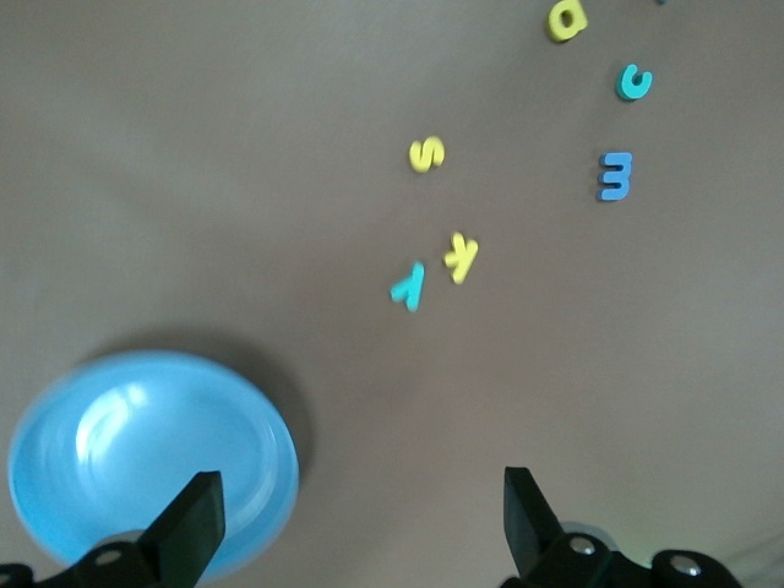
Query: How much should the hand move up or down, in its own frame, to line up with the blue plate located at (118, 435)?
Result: down 5.7 cm
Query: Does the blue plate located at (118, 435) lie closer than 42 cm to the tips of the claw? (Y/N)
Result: Y
